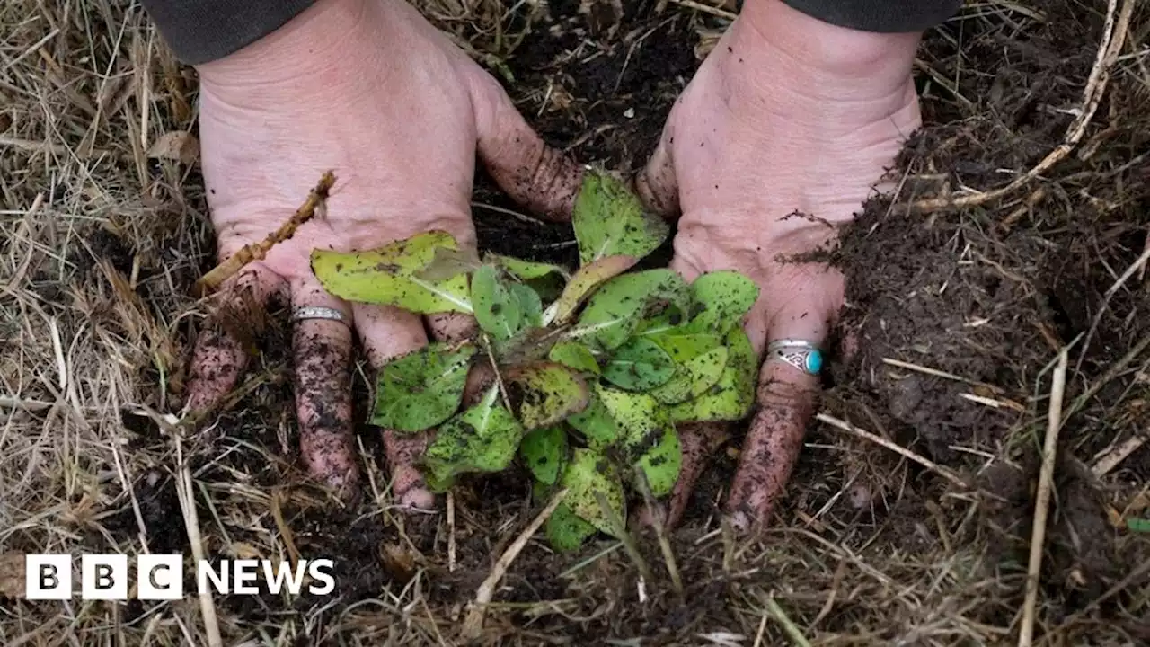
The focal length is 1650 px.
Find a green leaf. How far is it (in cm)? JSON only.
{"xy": [393, 275], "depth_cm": 55.3}
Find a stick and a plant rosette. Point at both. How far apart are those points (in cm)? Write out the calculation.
Stick: pixel (891, 448), depth: about 51.9 cm
Plant rosette: pixel (559, 357), depth: about 53.5 cm
Difference across the image: about 10.8 cm
Depth difference = 53.5 - 51.9 = 1.6 cm
Total distance = sqrt(difference across the image^2 + depth difference^2) = sqrt(10.8^2 + 1.6^2) = 10.9 cm
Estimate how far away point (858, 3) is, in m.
0.535
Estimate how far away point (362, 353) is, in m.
0.577
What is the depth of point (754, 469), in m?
0.543
